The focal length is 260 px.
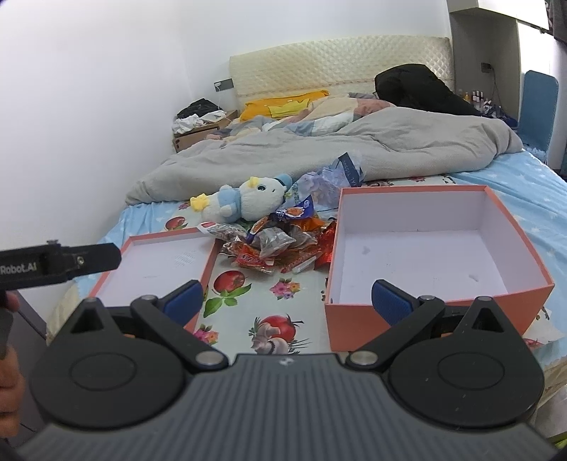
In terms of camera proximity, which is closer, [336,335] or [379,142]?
[336,335]

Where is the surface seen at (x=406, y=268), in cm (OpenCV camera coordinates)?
(23.4, 9.7, 47.3)

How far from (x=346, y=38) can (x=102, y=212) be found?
6.798 ft

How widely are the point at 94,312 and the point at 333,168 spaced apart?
66.1 cm

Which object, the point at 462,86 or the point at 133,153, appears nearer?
the point at 133,153

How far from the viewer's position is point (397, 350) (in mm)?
58

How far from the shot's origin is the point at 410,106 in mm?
1151

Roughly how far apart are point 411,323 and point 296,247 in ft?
1.598

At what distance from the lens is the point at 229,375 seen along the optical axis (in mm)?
50

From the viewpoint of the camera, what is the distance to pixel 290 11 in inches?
64.32

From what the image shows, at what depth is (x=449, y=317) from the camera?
0.074 meters

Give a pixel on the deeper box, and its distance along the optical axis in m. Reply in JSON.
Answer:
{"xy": [357, 325], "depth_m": 0.308}

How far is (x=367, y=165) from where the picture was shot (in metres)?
0.746

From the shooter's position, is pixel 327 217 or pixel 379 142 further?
pixel 379 142

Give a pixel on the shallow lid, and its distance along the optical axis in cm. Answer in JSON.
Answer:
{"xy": [155, 241], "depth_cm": 70.3}

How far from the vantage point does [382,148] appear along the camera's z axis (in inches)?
34.25

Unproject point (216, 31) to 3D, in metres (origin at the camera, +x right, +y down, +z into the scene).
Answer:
(-0.618, -1.625, 1.793)

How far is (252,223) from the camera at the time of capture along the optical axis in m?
0.704

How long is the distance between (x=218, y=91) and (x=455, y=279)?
7.547 ft
